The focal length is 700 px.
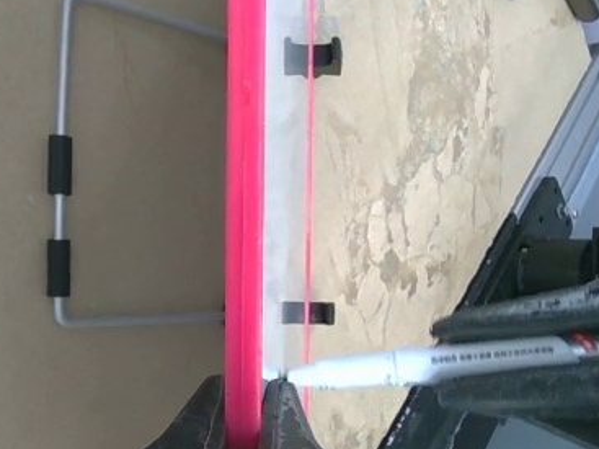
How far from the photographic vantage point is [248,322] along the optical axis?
0.364 feet

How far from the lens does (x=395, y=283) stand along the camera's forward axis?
50.5 cm

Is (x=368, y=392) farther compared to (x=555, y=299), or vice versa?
(x=368, y=392)

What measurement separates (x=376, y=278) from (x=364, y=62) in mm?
146

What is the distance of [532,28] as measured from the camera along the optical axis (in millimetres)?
660

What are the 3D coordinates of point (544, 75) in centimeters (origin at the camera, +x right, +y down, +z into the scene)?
(23.1, -13.9, 67.7)

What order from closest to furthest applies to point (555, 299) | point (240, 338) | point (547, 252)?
1. point (240, 338)
2. point (555, 299)
3. point (547, 252)

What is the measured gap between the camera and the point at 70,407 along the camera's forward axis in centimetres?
31.8

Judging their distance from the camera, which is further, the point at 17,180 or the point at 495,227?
the point at 495,227

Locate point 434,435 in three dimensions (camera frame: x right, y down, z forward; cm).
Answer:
(10.5, 16.3, 53.3)

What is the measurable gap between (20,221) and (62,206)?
0.068 feet

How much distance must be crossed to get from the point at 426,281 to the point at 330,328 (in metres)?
0.11

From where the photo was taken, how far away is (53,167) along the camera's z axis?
0.31 m

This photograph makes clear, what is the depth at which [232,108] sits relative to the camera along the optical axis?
0.11 meters

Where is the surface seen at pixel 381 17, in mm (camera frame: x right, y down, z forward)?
(56, -141, 495)

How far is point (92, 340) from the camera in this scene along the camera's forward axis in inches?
12.91

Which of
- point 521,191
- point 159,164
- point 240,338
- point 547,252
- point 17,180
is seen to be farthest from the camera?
point 521,191

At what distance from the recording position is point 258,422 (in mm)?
111

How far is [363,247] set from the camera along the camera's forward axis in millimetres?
478

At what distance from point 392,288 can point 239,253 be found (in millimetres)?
400

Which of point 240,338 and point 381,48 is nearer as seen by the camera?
point 240,338

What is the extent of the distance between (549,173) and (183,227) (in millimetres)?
434

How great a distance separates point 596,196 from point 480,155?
0.765 ft
